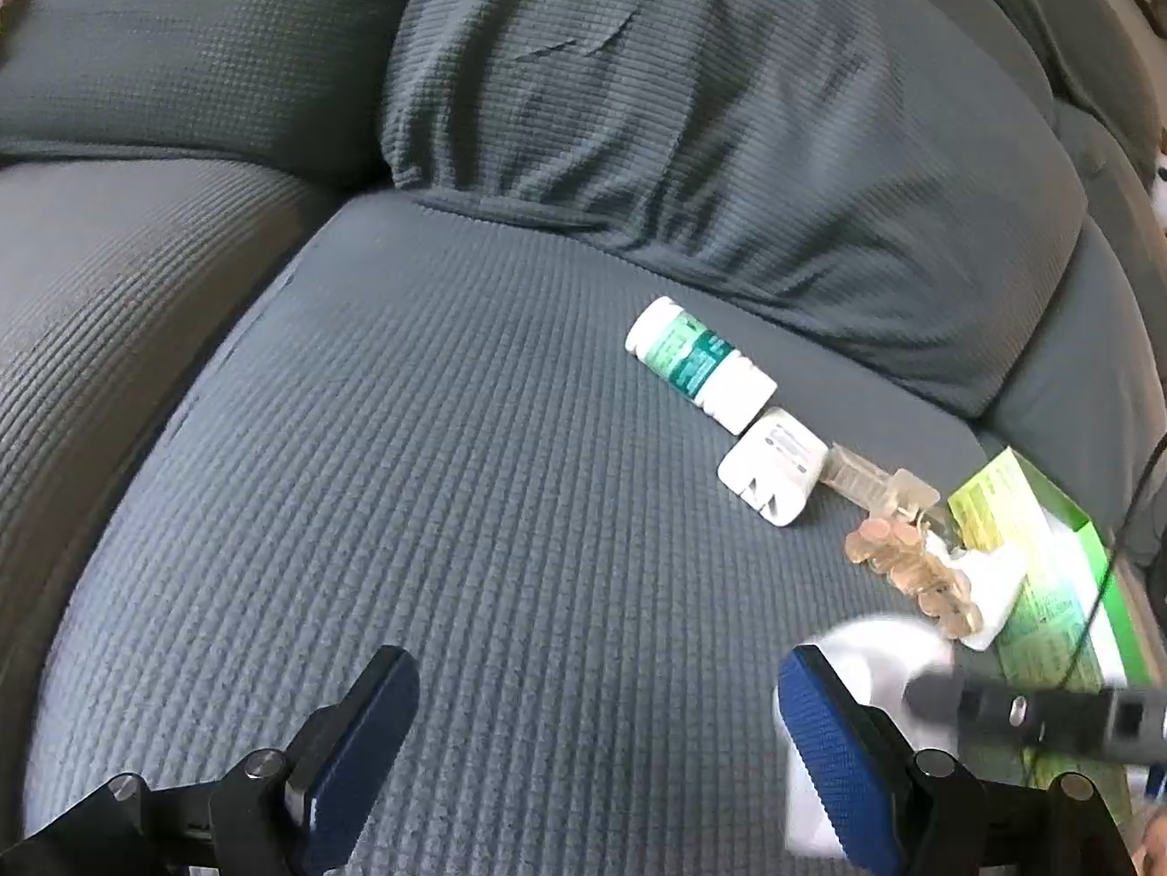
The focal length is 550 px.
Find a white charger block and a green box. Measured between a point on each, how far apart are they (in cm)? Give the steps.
White charger block: at (771, 470), depth ≈ 25.9 cm
Green box: at (1043, 573), depth ≈ 27.1 cm
Offset in the image plane ≈ 21.5 cm
Depth offset = 27.1 − 25.9 = 1.2 cm
Total distance = √(offset in the image plane² + depth offset²) = √(21.5² + 1.2²) = 21.5 cm
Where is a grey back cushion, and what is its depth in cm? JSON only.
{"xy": [696, 119], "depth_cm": 31.0}
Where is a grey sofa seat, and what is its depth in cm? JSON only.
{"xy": [474, 519], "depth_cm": 20.5}
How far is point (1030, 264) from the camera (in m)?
0.38
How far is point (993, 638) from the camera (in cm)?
26.7
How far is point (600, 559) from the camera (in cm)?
21.5
